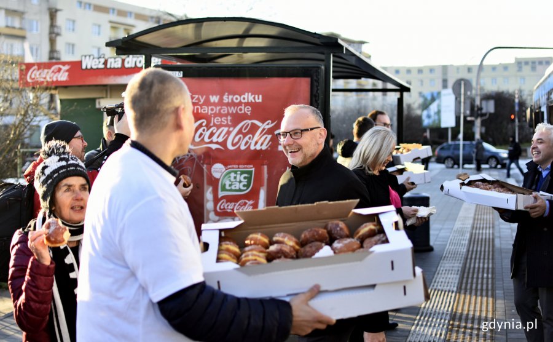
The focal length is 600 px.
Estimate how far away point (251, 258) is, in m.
2.488
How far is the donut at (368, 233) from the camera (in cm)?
273.6
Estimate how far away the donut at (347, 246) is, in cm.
256.4
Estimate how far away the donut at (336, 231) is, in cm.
280.3
